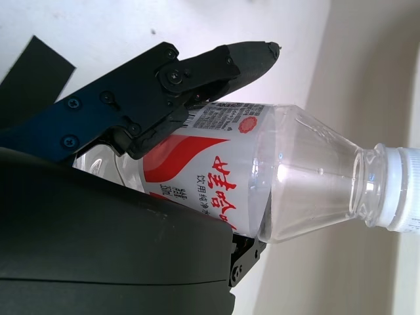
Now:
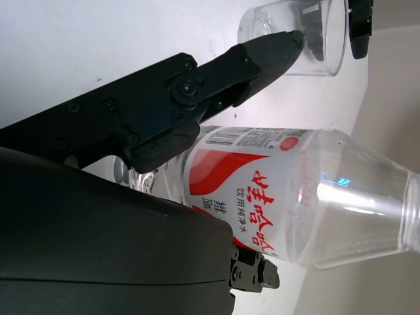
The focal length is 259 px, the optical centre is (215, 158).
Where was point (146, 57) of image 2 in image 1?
out of view
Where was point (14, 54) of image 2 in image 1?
out of view
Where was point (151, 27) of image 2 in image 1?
out of view
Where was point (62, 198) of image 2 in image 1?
on the gripper
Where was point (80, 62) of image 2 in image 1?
out of view
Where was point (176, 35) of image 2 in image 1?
out of view
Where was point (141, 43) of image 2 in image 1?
out of view
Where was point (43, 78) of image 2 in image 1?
out of view
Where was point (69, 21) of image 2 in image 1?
out of view
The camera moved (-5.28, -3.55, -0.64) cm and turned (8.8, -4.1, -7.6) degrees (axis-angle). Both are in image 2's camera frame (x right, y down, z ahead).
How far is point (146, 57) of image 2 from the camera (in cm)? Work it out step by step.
Same point in image 1: out of view, so can't triangulate
Estimated depth ≈ 17.1 cm
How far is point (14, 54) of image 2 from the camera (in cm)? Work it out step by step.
Same point in image 1: out of view, so can't triangulate
Estimated depth ≈ 11.7 cm
